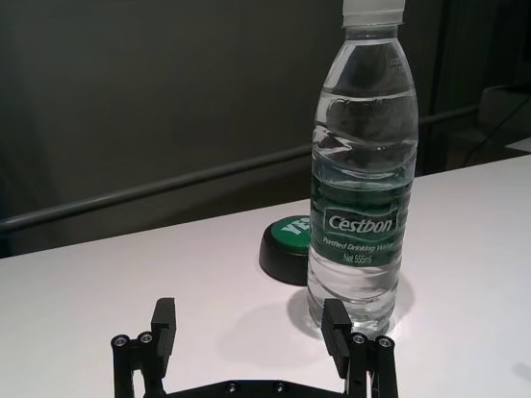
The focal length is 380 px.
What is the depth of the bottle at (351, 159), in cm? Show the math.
True size ~ 6.1 cm
Edges: (312, 158), (415, 162)
Size in the image = sqrt((415 - 312)**2 + (162 - 158)**2) = 103 px
Depth = focal length * true size / size in the image = 380 * 6.1 / 103 = 22.5 cm
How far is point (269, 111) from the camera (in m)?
0.95
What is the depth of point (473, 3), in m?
1.19
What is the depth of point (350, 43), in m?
0.21
